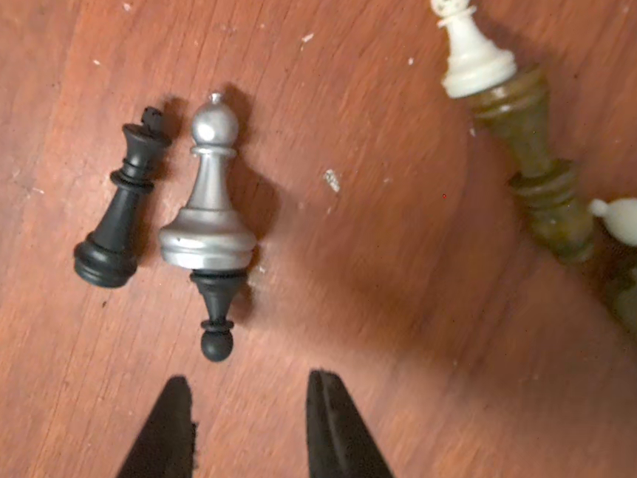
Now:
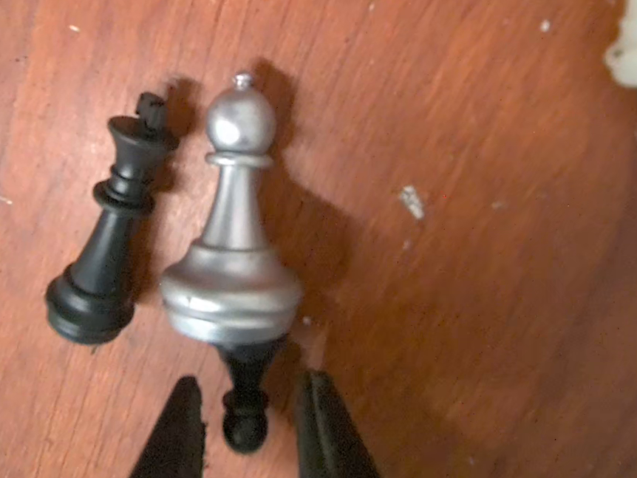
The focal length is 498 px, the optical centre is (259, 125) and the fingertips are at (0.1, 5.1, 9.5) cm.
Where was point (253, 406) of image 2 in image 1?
[222, 326]
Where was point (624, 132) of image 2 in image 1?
[462, 129]
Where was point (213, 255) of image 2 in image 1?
[195, 212]
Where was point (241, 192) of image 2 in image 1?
[214, 171]
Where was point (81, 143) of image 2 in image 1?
[99, 146]
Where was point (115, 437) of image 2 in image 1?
[119, 374]
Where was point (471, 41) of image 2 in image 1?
[366, 71]
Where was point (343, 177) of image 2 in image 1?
[285, 164]
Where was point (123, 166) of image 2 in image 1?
[133, 157]
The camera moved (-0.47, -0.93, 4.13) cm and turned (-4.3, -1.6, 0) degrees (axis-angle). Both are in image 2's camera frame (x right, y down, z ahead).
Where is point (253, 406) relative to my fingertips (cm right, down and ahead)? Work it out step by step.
Match in image 1: (222, 326)
Lens distortion: small
Corrected for the turn = (222, 326) rotated by (4.3, 1.6, 0) degrees = (237, 283)
Disparity in y = 283 - 406 = -123 px
Pixels from centre = 283 - 125 = 158 px
Depth = (focal length * move down - pixels from centre * move ahead) / disparity = (498 * (-0.93) - 158 * 4.13) / (-123) = (-463.14 - 652.54) / (-123) = -1115.68 / (-123) = 9.1 cm
Right of the camera: about -0.1 cm
Down from the camera: about 4.8 cm
Offset = (right, down, depth) - fingertips = (-0.1, 4.8, 9.1) - (0.1, 5.1, 9.5) = (-0.2, -0.3, -0.4) cm
Would closing now pinch that exact spot? yes
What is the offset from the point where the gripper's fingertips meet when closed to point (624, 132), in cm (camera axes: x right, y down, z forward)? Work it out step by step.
Match in image 1: (462, 129)
Lens distortion: small
Corrected for the turn = (462, 129) rotated by (4.3, 1.6, 0) degrees = (479, 91)
Disparity in x = 479 - 624 = -145 px
Pixels from centre = 479 - 259 = 220 px
Depth = (focal length * move right - pixels from centre * move ahead) / disparity = (498 * (-0.47) - 220 * 4.13) / (-145) = (-234.06 - 908.6) / (-145) = -1142.66 / (-145) = 7.9 cm
Right of the camera = (x - centre x) * depth / focal length = (624 - 259) * 7.9 / 498 = 5.8 cm
Down from the camera = (y - centre y) * depth / focal length = (132 - 125) * 7.9 / 498 = 0.1 cm
Offset = (right, down, depth) - fingertips = (5.8, 0.1, 7.9) - (0.1, 5.1, 9.5) = (5.7, -5.0, -1.6) cm
Would closing now pinch that exact spot? no
